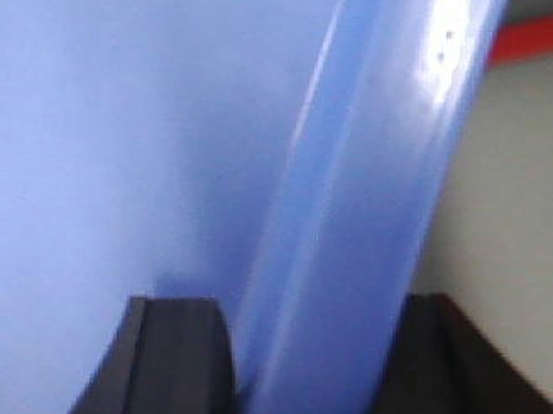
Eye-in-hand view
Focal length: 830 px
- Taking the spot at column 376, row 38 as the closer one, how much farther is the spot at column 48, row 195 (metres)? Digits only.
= 0.022
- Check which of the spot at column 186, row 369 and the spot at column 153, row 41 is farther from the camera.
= spot at column 153, row 41
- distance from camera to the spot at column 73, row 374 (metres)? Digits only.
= 0.141
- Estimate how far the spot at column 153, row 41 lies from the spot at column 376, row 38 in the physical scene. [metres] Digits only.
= 0.036
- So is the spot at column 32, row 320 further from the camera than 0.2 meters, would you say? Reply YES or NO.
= NO
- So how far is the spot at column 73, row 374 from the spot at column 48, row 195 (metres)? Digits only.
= 0.030
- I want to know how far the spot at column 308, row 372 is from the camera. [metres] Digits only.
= 0.099
